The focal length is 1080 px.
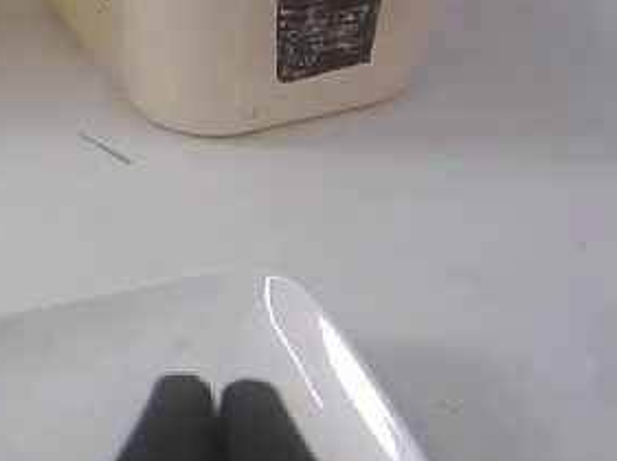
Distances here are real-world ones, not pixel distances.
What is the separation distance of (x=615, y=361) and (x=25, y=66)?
0.35m

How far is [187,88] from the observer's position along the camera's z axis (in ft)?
1.66

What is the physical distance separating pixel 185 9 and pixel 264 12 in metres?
0.04

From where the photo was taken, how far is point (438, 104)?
1.879ft

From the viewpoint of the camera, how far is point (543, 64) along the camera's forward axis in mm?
617

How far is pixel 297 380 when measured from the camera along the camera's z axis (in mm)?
389

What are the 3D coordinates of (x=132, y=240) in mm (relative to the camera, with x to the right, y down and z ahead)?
(-75, 4, 459)

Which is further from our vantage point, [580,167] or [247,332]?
[580,167]

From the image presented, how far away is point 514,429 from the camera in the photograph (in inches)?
15.07

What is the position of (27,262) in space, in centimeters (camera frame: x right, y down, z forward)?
(-11.6, 1.3, 44.2)

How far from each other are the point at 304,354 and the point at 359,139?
16.9 centimetres

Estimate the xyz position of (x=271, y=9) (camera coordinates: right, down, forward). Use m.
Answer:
(-0.017, -0.100, 0.487)

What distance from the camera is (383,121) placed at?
1.819ft

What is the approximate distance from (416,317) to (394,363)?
0.03m

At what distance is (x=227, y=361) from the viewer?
395 mm

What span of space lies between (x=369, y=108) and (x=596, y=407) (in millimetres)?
223

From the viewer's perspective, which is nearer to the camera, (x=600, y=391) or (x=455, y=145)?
(x=600, y=391)

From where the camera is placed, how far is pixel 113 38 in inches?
20.97

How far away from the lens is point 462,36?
64.6 centimetres

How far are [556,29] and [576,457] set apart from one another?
1.144 ft
